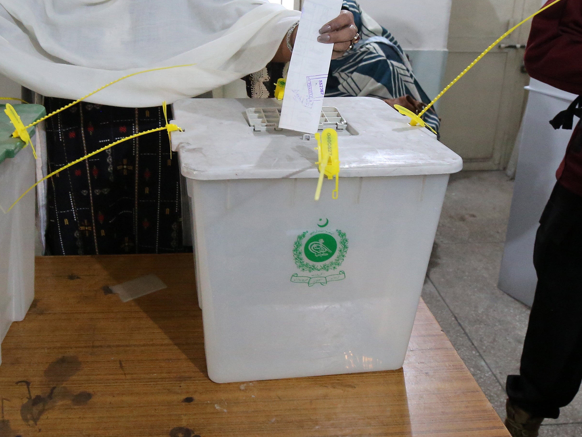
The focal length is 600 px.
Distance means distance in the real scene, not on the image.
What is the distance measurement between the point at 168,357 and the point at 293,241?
299mm

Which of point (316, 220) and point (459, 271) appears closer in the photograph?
point (316, 220)

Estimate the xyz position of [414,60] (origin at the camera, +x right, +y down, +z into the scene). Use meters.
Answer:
(0.70, -0.92, 3.51)

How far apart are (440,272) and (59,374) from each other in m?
2.28

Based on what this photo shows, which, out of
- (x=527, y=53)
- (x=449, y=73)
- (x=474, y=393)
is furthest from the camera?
(x=449, y=73)

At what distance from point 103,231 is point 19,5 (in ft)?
1.65

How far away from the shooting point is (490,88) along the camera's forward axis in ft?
13.1

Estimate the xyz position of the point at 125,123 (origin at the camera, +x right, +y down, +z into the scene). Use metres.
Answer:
(-0.34, -0.20, 1.20)

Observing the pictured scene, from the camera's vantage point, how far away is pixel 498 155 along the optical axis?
13.9ft

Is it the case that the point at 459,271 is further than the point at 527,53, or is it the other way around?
the point at 459,271

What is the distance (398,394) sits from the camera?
0.91 m

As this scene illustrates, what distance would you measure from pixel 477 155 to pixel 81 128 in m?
3.47

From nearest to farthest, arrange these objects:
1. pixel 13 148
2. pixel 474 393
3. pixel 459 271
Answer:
pixel 13 148
pixel 474 393
pixel 459 271

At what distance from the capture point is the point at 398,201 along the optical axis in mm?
794

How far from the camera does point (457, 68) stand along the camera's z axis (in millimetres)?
3982

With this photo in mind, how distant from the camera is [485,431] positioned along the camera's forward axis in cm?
87

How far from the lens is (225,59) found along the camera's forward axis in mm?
1112

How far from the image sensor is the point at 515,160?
406cm

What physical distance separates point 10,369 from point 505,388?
1.24m

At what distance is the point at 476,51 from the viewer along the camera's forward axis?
390cm

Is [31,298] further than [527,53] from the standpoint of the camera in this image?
No

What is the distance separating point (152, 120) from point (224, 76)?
197mm

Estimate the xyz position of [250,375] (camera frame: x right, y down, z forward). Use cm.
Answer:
(-6, 22, 89)
